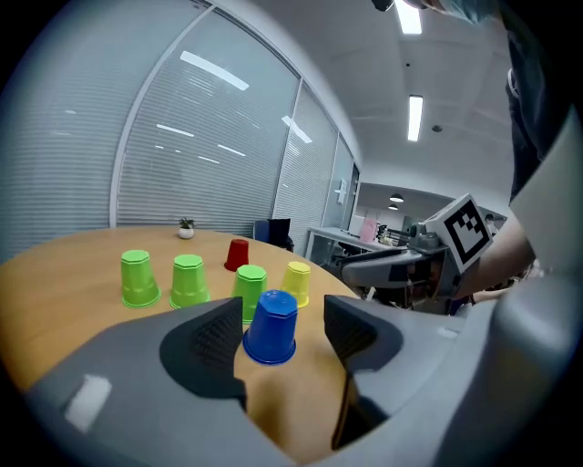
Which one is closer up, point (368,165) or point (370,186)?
Point (368,165)
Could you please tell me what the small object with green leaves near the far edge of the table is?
A small potted plant.
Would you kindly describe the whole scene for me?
A gripper is reaching over a round wooden table where several colourful cups stand upside down. Behind the table are tall glass panels with blinds, and a bright room with ceiling lights stretches off to the right. Another gripper-like device with a black-and-white square marker is visible on the right side.
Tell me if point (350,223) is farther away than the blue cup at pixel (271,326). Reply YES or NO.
YES
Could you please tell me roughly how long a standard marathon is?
About 42.2 kilometres.
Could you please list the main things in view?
There are upside-down cups, a wooden table, a small potted plant, gripper jaws, a black-and-white marker, glass panels with blinds and ceiling lights.
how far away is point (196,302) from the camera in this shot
0.18 metres
